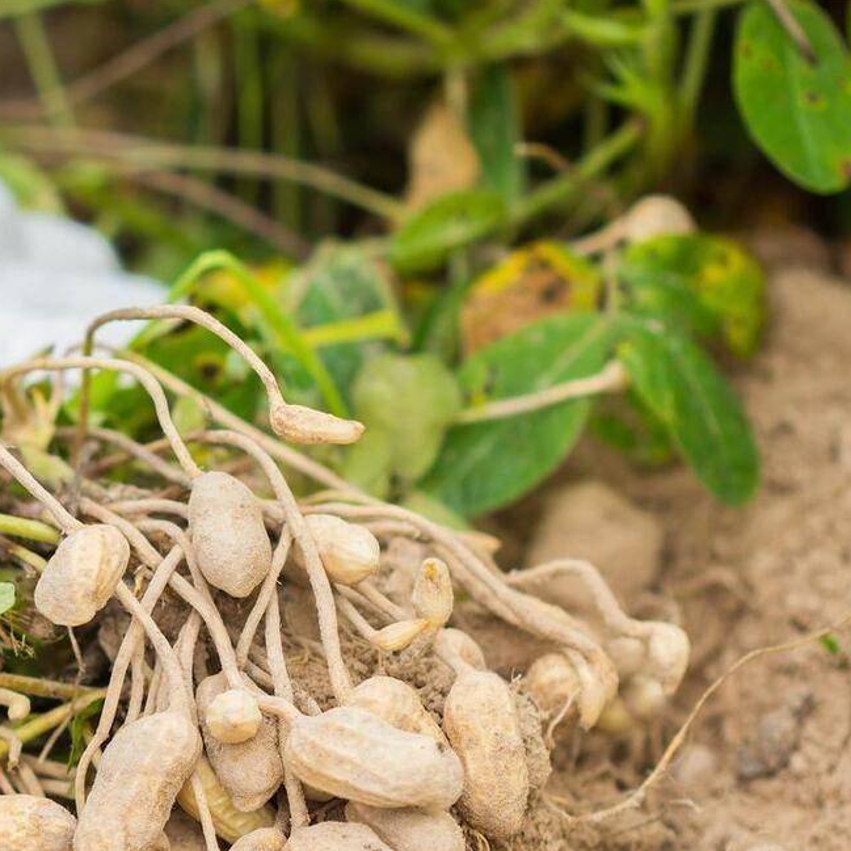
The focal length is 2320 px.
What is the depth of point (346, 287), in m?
0.595
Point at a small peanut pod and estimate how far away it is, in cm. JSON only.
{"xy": [134, 796], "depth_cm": 42.6}
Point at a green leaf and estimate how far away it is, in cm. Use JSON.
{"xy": [521, 437], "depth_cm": 55.2}
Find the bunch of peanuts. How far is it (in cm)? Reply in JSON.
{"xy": [281, 771], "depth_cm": 43.8}
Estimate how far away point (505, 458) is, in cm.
55.0
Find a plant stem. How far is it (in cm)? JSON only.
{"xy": [550, 396], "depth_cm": 54.8}
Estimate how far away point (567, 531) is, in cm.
55.5
